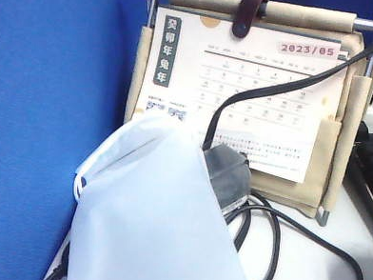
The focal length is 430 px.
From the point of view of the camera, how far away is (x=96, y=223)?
0.283m

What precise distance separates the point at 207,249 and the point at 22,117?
0.130m

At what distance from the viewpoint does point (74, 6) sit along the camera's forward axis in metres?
0.312

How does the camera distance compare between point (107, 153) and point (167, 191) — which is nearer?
point (167, 191)

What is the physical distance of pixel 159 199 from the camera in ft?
0.945

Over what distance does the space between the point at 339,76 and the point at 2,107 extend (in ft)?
0.763

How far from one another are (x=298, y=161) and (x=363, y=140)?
0.087 m

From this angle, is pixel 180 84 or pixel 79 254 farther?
pixel 180 84

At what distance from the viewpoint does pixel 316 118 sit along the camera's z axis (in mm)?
333

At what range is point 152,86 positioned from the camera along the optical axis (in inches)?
15.15

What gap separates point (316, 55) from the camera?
0.325 metres

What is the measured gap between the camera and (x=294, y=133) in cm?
33.9

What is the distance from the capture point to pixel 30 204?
276 mm

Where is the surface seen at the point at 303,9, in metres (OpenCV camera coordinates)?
(0.091, -0.100, 0.328)

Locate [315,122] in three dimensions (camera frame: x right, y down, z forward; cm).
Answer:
(10.2, -1.4, 33.3)

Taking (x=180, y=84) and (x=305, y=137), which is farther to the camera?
(x=180, y=84)

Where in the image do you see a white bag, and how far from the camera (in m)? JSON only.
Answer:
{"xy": [148, 246], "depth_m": 0.255}

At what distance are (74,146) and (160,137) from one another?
0.064 meters
